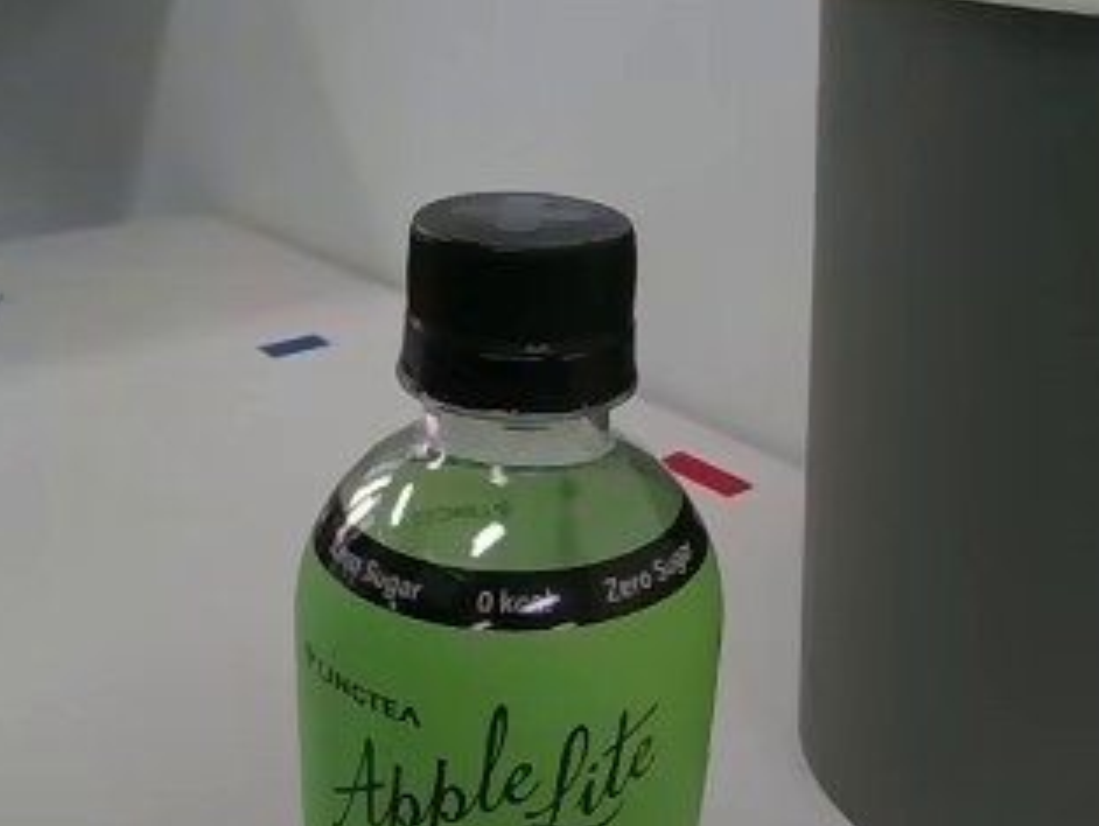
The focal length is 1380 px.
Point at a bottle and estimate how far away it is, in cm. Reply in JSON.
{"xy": [509, 656], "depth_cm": 17.6}
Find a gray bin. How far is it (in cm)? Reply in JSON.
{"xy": [1093, 344], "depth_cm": 28.8}
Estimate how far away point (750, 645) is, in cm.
48.0
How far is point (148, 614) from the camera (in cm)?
48.3
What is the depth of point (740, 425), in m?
0.644
